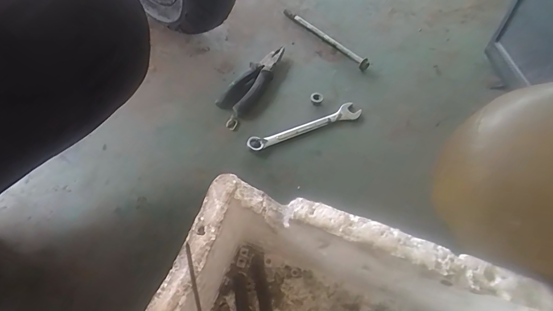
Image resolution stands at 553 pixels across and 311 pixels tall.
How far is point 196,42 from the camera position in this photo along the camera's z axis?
27.12 inches

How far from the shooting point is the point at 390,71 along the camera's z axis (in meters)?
0.663

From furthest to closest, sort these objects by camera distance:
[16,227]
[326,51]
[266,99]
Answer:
[326,51] > [266,99] > [16,227]

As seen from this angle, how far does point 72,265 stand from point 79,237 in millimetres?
38

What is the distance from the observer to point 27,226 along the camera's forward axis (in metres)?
0.482

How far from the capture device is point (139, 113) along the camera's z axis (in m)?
0.605

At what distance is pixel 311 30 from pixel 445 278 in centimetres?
54.5

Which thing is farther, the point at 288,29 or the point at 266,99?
the point at 288,29

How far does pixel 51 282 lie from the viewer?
0.435 metres

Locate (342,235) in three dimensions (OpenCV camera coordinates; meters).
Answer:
(0.060, 0.074, 0.322)

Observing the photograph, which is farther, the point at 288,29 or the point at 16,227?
the point at 288,29

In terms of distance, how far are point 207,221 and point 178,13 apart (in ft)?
1.285

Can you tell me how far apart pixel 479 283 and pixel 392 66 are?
1.522ft

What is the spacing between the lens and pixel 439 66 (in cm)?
66.9

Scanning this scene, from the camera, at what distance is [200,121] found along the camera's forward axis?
0.586 m

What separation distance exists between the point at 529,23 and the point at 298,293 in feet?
1.764

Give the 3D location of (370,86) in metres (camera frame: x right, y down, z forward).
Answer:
(0.170, -0.125, 0.638)

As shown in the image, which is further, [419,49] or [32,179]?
[419,49]

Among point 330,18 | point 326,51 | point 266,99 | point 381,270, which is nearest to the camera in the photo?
point 381,270

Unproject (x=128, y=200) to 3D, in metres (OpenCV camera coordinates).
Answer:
(-0.213, 0.064, 0.507)

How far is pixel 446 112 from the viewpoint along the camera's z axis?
0.604m

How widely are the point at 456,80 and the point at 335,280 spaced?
1.495 ft

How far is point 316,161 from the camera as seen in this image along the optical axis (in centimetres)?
56.0
